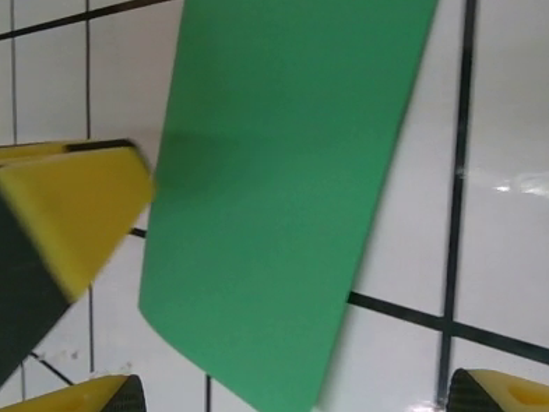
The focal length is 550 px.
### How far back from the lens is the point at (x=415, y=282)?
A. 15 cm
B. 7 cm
A. 15 cm

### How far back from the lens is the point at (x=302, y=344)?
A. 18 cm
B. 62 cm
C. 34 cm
A. 18 cm

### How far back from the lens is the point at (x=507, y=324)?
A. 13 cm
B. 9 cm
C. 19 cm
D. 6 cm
A. 13 cm

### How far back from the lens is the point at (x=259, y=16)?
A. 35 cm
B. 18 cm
B. 18 cm

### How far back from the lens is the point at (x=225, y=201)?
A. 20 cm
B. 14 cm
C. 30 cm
A. 20 cm

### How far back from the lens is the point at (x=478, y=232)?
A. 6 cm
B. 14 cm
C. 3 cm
B. 14 cm

